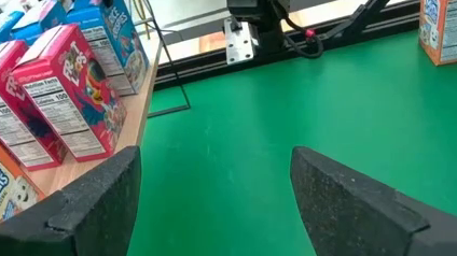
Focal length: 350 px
1. With the camera held level facing south, which way from centre lies the blue box seen at (107, 26), east or west?
east
2. Suppose the arm on whichever side of the frame is closer handles the blue box seen at (107, 26). Is that the right-side arm?
no
